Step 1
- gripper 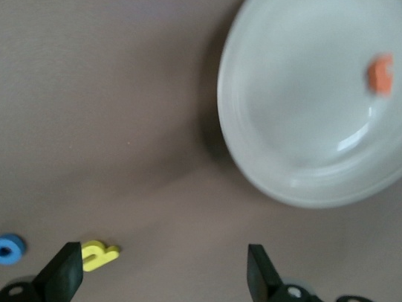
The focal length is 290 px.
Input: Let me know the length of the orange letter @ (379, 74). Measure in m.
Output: 0.033 m.
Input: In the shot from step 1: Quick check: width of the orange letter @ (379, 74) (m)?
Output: roughly 0.022 m
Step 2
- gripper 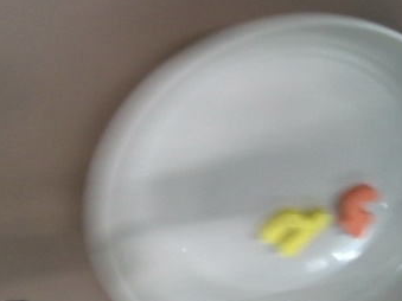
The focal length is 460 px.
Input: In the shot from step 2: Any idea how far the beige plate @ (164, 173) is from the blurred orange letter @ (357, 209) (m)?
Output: They're about 0.106 m apart.
